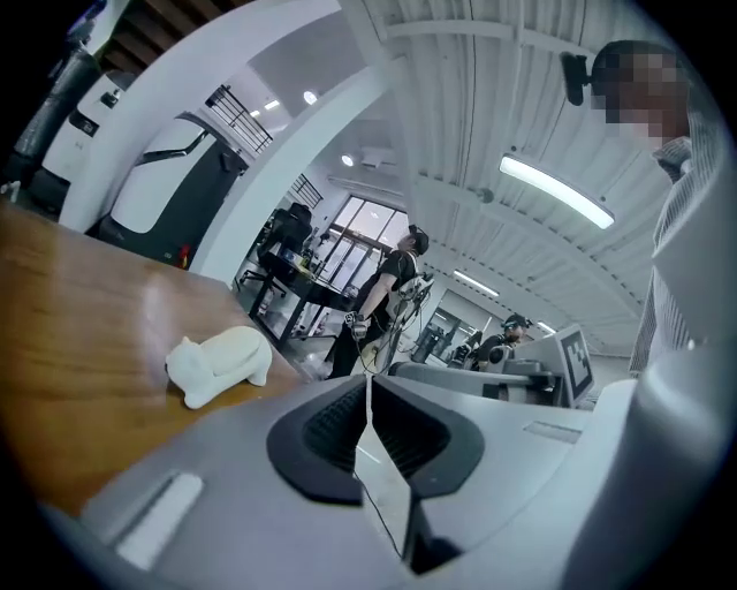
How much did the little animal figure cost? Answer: Can't tell from the photo.
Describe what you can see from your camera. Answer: A small white animal-shaped object lies on a brown wooden surface beside the grey gripper. Behind it is a bright indoor space with a few people, some wearing headgear, along with desks and other equipment. Long lights hang from a pale, ribbed ceiling.
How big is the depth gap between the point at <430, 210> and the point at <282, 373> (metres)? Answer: I'd say 2.61 m.
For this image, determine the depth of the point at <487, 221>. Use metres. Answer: It's about 2.26 m away.
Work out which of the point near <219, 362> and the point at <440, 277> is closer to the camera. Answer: The point near <219, 362> is closer to the camera.
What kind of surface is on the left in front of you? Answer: A brown wooden tabletop.
